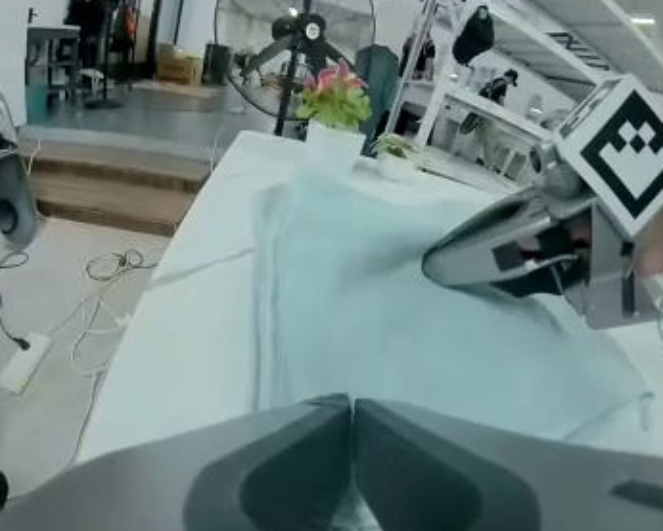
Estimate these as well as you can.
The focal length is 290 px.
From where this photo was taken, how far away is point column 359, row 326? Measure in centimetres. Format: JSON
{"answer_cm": 15.1}
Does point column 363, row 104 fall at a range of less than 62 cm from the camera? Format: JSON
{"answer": true}
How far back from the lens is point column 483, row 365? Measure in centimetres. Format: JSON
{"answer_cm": 14.2}
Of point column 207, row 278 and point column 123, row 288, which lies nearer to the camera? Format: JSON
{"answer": "point column 207, row 278"}
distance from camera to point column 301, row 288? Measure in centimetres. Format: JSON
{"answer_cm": 17.8}
